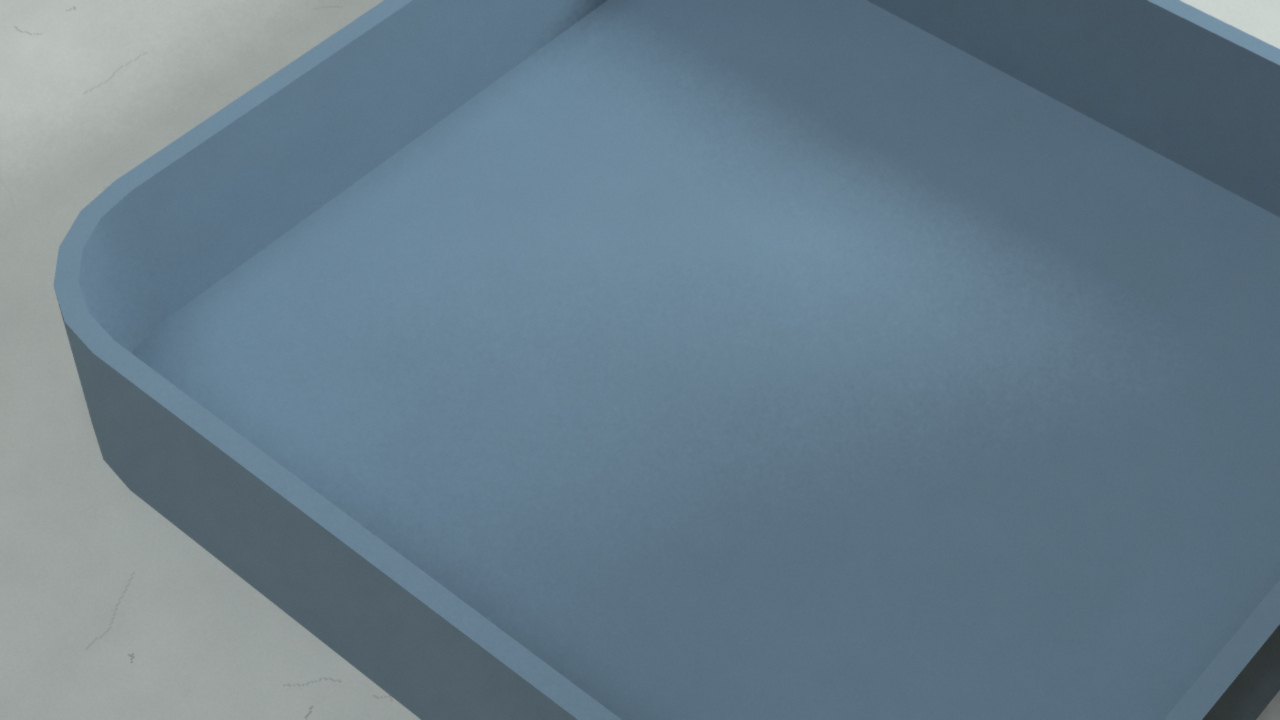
Input: What distance is point (1127, 4) from the camera at?
Options: 645 mm | 346 mm
Output: 645 mm
Input: If I'm looking through this camera, how far away is point (1114, 373)?
Options: 203 mm | 611 mm | 423 mm | 293 mm
Output: 611 mm
Input: Tell me how far it is between point (1246, 371) and point (646, 637).
Options: 409 mm | 190 mm | 878 mm | 89 mm
Output: 190 mm
Input: How far off is point (1249, 261) from point (1246, 242)? (in millimetres) Roughly is fine.
Output: 8 mm
Input: Which object lies further away from the lens, point (1246, 242) or point (646, 637)?
Options: point (646, 637) | point (1246, 242)
Output: point (1246, 242)
